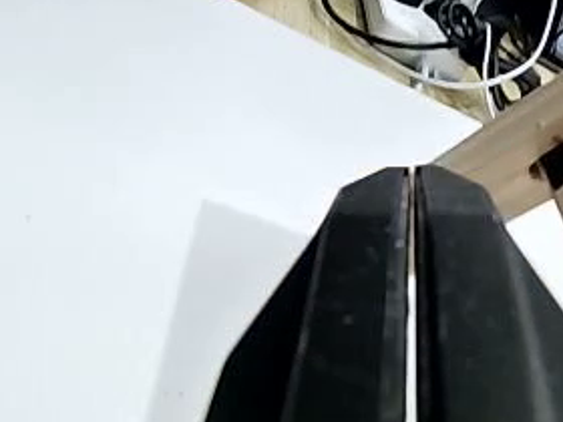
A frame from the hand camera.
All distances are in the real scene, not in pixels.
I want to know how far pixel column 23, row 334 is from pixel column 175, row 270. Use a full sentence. Measured point to point, pixel column 23, row 334 and pixel column 175, row 270 are 5.1 centimeters apart.
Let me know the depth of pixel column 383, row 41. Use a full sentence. Relative to the camera, pixel column 383, row 41 sits at a depth of 45.1 centimeters.
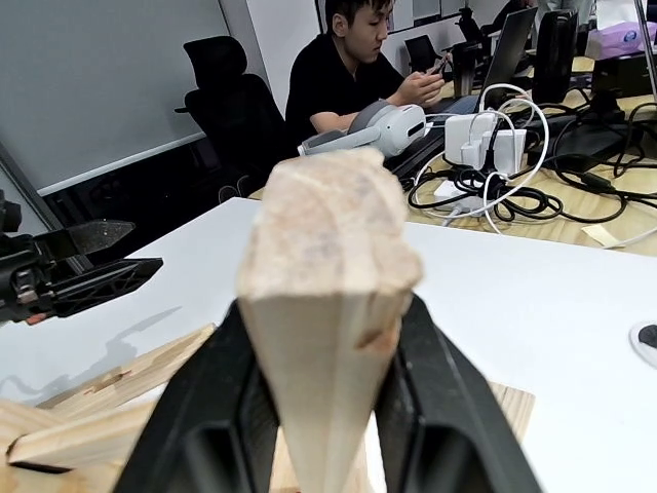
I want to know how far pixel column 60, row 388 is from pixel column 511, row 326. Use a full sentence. Measured point to point, pixel column 60, row 388 and pixel column 511, row 326 are 48.3 centimeters apart.
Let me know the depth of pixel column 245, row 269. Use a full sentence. Relative to the camera, pixel column 245, row 269 sits at a depth of 5.7 centimeters.
